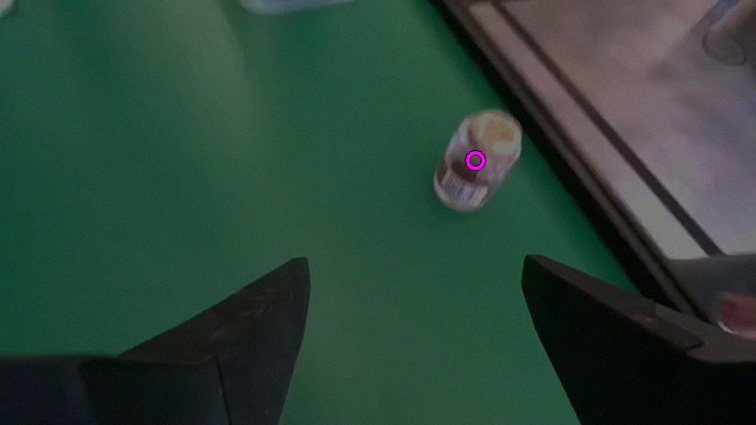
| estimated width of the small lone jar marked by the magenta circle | 1.5 in. |
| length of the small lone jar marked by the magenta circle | 2.7 in. |
